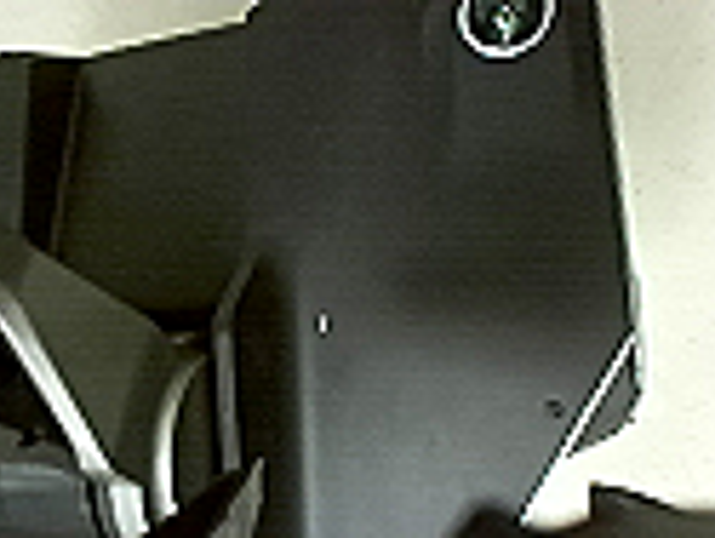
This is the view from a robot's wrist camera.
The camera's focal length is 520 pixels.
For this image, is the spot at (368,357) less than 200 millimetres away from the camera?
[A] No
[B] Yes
[A] No
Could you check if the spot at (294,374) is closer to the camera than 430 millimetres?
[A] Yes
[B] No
[A] Yes
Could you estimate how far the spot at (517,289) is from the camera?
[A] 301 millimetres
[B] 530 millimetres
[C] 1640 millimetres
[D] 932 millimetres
[A] 301 millimetres
